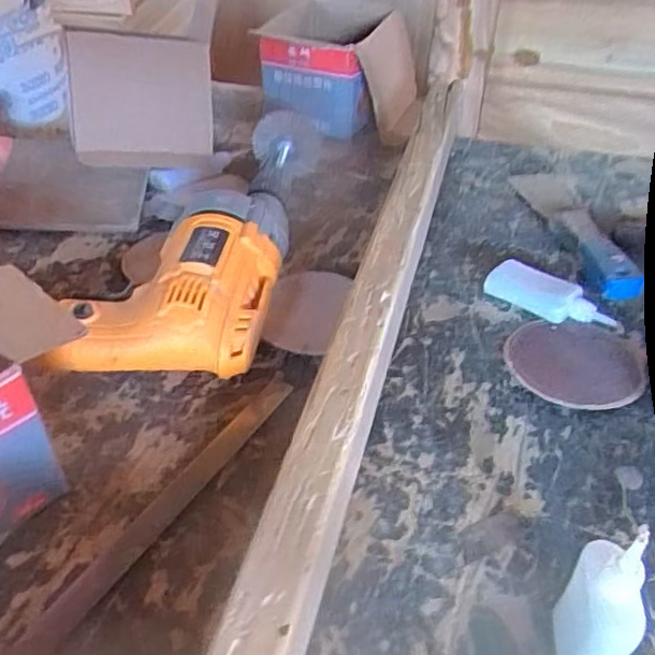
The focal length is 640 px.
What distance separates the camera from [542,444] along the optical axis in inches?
15.99

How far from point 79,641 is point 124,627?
0.021 meters

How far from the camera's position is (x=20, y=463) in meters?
0.348

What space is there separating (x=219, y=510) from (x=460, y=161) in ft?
1.534

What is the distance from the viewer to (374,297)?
1.338 ft

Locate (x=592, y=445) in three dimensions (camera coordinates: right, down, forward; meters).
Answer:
(0.167, 0.074, 0.404)

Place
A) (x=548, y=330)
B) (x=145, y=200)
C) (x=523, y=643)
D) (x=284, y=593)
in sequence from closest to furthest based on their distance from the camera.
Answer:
(x=284, y=593), (x=523, y=643), (x=548, y=330), (x=145, y=200)

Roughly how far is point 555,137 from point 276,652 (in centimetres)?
59.3

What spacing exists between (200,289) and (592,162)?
18.46 inches

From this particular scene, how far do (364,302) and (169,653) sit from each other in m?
0.221

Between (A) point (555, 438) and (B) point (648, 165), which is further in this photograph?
(B) point (648, 165)

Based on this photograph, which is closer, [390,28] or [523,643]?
[523,643]

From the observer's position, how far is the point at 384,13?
75.7cm

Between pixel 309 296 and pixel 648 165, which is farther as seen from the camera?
pixel 648 165

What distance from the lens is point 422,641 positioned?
0.316 m

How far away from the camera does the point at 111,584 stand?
1.105ft

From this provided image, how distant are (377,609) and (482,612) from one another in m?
0.053

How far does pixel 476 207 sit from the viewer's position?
622 mm

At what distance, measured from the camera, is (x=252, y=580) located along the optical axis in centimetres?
27.2

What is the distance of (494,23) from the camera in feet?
2.042

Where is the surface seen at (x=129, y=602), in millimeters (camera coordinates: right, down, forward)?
(-102, 142, 330)

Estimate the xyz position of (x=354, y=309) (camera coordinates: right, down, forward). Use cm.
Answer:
(1.7, -1.1, 39.9)

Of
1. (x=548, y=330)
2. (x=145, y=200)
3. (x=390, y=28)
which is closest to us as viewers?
(x=548, y=330)
